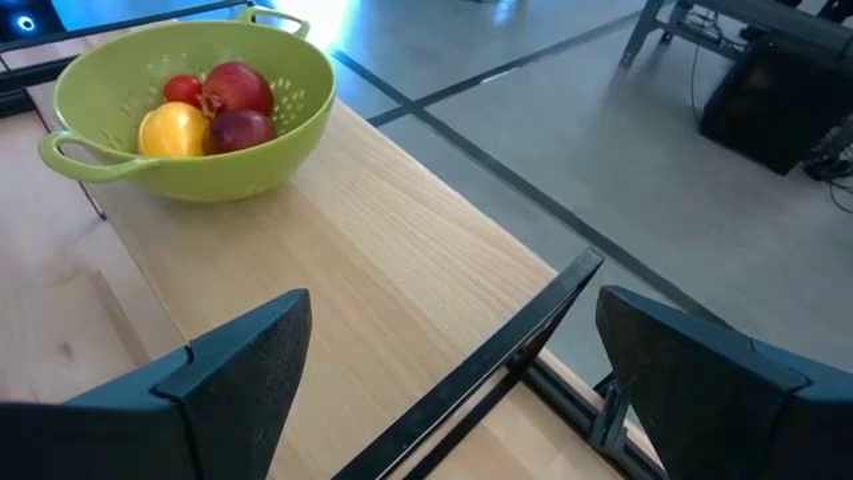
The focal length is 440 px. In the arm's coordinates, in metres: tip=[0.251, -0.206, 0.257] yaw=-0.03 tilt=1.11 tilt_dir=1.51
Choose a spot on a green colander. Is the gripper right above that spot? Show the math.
Green colander: pixel (111, 82)
Spot straight below the gripper: (434, 435)
Offset right in the picture ≈ -0.203 m
Offset up in the picture ≈ 0.191 m
Picture right, in the arm's axes = (cos(yaw), sin(yaw)) = (cos(-0.03), sin(-0.03)) = (1.000, -0.030)
Picture up, in the arm's axes = (-sin(yaw), cos(yaw)) = (0.030, 1.000)
Move = offset right × picture right + offset up × picture up = -0.203 × (1.000, -0.030) + 0.191 × (0.030, 1.000) = (-0.197, 0.197) m
New position = tip + move = (0.251, -0.206) + (-0.197, 0.197) = (0.054, -0.009) m
Length of the move = √((-0.197)² + 0.197²) = 0.279 m
Lined up (within 0.02 m)? 0.279 ≥ 0.02, so no
